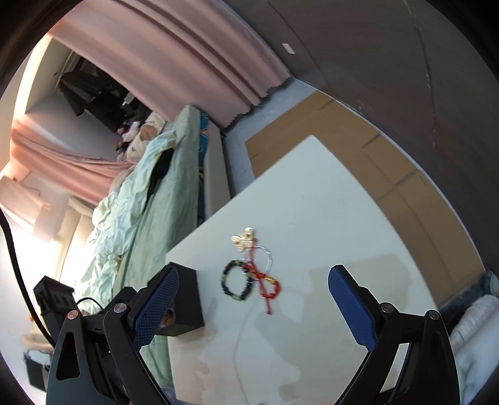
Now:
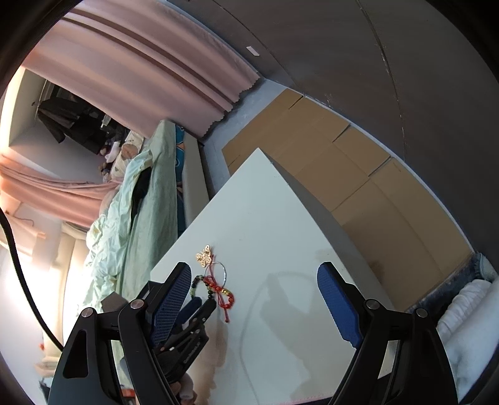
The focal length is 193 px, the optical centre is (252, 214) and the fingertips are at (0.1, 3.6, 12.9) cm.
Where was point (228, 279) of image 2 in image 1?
[274, 266]
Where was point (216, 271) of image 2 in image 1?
[258, 257]
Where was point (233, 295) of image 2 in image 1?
[280, 284]
